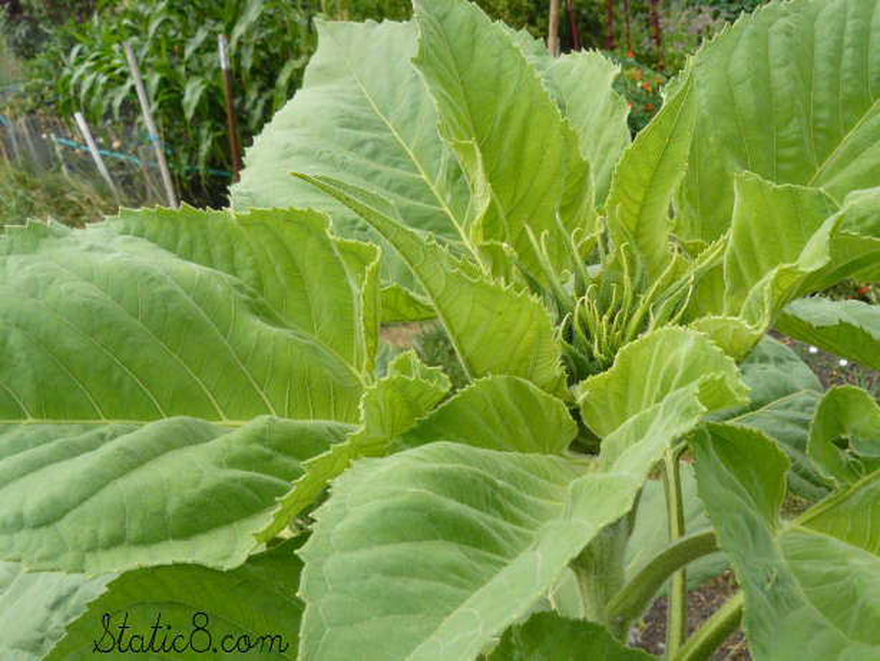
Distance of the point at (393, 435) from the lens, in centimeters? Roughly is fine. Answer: 55 cm
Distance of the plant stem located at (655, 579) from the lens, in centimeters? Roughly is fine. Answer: 64 cm
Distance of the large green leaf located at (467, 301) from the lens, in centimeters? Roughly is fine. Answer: 54 cm
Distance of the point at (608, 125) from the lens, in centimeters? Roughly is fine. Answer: 71 cm
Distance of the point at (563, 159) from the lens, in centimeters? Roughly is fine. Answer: 63 cm
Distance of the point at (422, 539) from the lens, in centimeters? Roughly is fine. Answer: 48 cm
